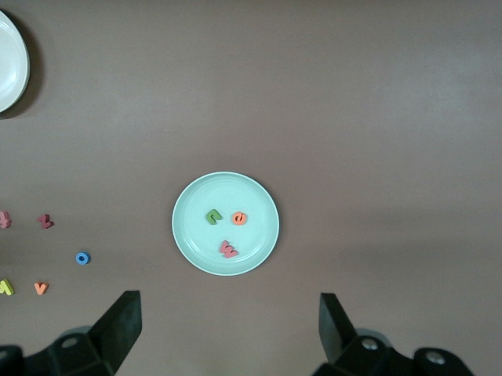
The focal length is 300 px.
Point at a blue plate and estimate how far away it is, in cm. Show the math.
Pixel: (227, 192)
Edges: (172, 223), (278, 223)
Size in the image = 278 - 172 = 106 px
Physical size ≈ 19.9 cm
Depth = focal length · physical size / size in the image = 300 · 19.9 / 106 = 56.3 cm
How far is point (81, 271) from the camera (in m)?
0.62
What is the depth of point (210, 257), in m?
0.59
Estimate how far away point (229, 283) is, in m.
0.61
